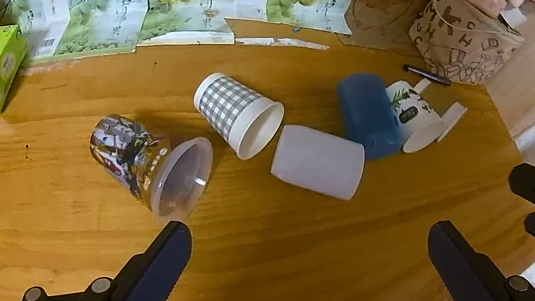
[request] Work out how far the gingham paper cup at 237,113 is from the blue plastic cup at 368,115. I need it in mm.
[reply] 156
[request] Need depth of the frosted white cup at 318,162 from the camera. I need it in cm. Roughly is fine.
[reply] 28
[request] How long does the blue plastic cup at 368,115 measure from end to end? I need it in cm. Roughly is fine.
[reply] 11
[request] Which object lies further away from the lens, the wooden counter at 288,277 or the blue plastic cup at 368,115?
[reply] blue plastic cup
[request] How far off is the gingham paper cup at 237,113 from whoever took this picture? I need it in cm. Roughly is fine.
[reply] 27
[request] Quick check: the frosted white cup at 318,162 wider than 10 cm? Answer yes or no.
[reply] no
